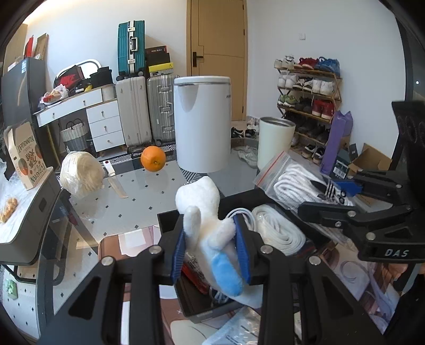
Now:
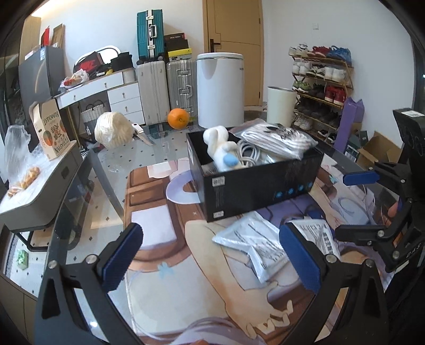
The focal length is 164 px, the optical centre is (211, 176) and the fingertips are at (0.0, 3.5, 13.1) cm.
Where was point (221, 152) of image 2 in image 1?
[209, 250]
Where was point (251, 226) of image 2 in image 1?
[245, 327]
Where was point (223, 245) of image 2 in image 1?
out of view
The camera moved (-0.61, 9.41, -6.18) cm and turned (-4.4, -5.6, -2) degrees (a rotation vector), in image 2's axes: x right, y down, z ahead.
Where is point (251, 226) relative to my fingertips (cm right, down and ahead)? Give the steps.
Match in image 1: (245, 327)
Lens distortion: too large to triangulate
Depth by eye ≈ 18.4 cm
Right of the camera ≈ 4.8 cm
Down from the camera ≈ 6.0 cm
From the fingertips = (right, down, depth) - fingertips = (4.8, 6.0, 18.4) - (0.0, 3.5, 13.1) = (4.8, 2.5, 5.3) cm
Would closing now pinch that exact spot? no
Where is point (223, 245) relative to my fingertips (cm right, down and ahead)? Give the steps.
Match in image 1: out of view, so can't triangulate
Depth by eye ≈ 16.7 cm
Right of the camera ≈ 1.3 cm
Down from the camera ≈ 7.5 cm
From the fingertips = (right, down, depth) - fingertips = (1.3, 7.5, 16.7) - (0.0, 3.5, 13.1) = (1.3, 4.0, 3.6) cm
Would closing now pinch that exact spot? no
